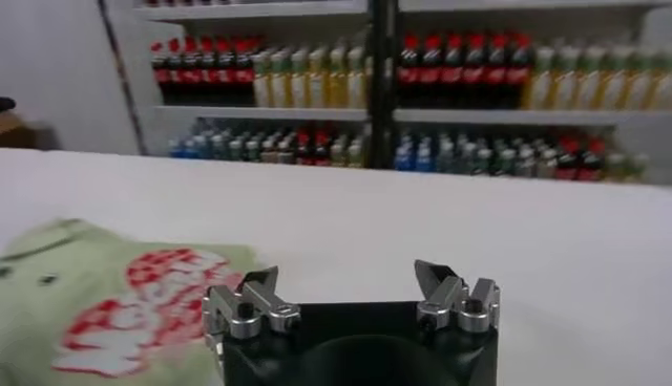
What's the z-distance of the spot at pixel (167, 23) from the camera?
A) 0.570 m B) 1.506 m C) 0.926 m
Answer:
B) 1.506 m
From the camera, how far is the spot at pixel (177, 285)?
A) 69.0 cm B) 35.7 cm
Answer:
B) 35.7 cm
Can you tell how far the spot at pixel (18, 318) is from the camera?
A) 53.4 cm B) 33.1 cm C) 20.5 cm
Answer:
B) 33.1 cm
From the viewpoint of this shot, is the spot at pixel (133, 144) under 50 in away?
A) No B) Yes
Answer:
A) No
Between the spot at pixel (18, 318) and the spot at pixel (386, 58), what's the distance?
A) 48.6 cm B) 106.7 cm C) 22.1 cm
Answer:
B) 106.7 cm
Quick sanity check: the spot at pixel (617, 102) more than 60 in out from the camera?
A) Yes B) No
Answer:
B) No
